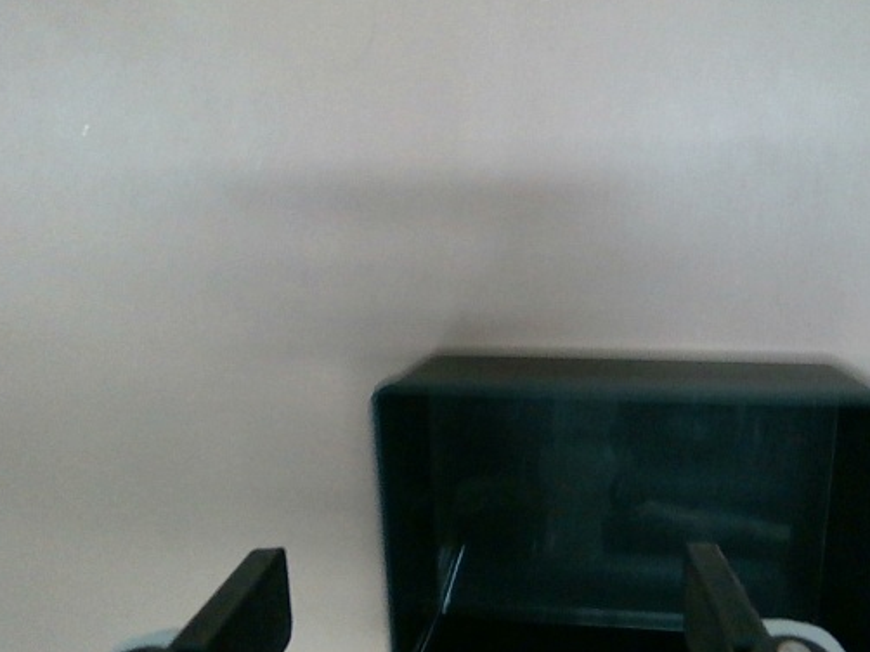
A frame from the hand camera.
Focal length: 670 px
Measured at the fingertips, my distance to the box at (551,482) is 34.7 cm.
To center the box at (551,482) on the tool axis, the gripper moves 2.9 cm right and 10.7 cm down.
